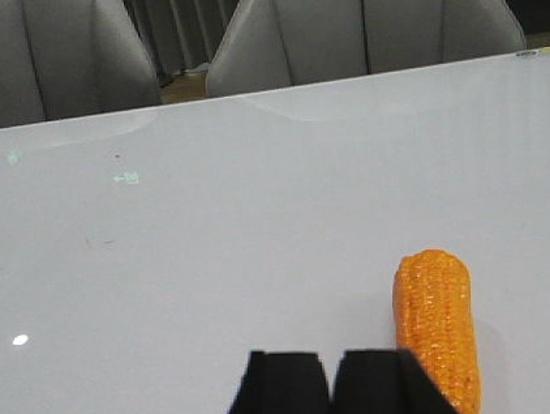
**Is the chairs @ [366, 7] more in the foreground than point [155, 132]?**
No.

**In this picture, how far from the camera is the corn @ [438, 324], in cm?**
About 33.0cm.

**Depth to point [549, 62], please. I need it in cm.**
76.8cm or so.

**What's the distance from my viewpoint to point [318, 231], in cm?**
About 52.1cm.

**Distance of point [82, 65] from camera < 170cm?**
Yes.

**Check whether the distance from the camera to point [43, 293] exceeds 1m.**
No.

